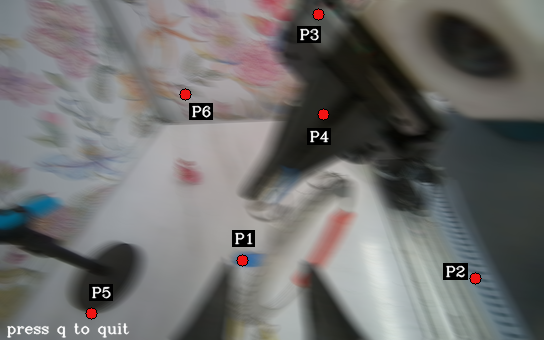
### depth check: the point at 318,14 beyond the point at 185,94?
No.

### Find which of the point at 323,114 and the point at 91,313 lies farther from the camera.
point at 91,313

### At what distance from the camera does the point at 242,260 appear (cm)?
37.1

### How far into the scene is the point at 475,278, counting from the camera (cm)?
31.8

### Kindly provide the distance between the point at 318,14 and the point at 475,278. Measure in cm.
46.4

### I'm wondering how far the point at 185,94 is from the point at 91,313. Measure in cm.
63.8

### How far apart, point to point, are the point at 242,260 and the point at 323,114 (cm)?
34.8

